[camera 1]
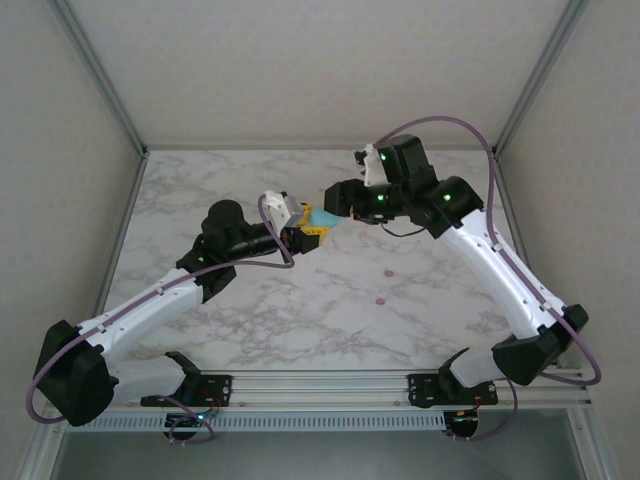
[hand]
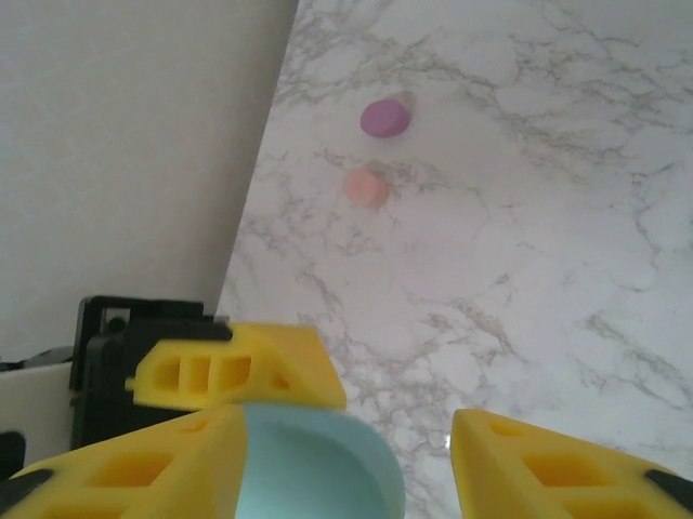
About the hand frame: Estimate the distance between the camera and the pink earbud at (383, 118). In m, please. Approx. 0.504 m
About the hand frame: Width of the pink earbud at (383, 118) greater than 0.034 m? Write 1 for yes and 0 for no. 1
